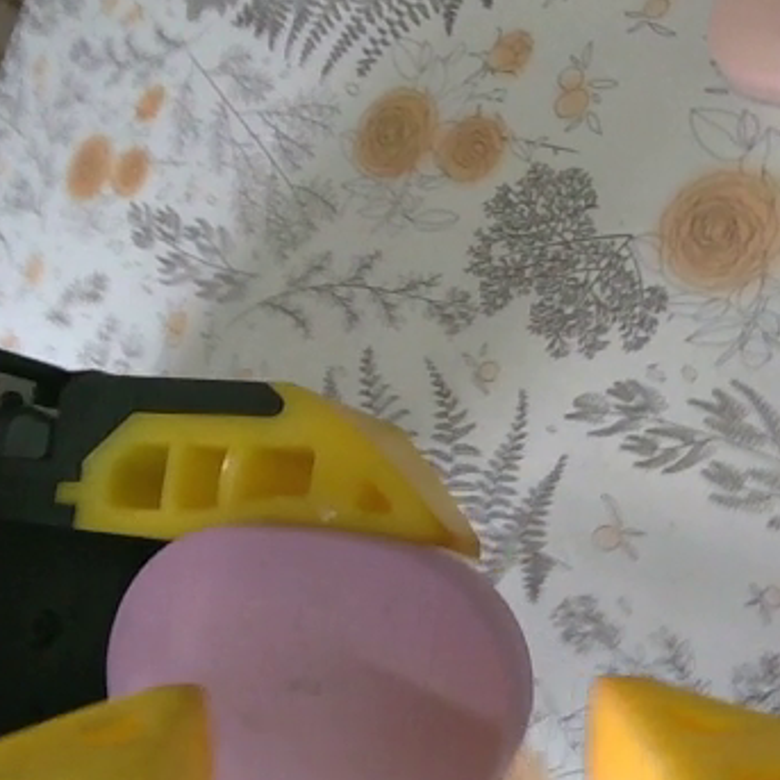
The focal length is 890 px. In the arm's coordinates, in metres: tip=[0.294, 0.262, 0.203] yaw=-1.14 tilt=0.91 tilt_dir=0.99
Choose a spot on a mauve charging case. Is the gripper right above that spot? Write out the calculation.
Mauve charging case: pixel (317, 694)
Where the gripper would land: (490, 713)
Error right in the image ≈ -0.021 m
Error up in the image ≈ 0.002 m
Image right, in the arm's axes = (cos(yaw), sin(yaw)) = (cos(-1.14), sin(-1.14)) = (0.418, -0.909)
Image up, in the arm's axes = (-sin(yaw), cos(yaw)) = (0.909, 0.418)
Move = error right × image right + error up × image up = -0.021 × (0.418, -0.909) + 0.002 × (0.909, 0.418) = (-0.007, 0.020) m
Target = tip + move = (0.294, 0.262) + (-0.007, 0.020) = (0.287, 0.282) m
Distance to move = √((-0.007)² + 0.020²) = 0.021 m
Lined up (within 0.02 m)? 0.021 ≥ 0.02, so no
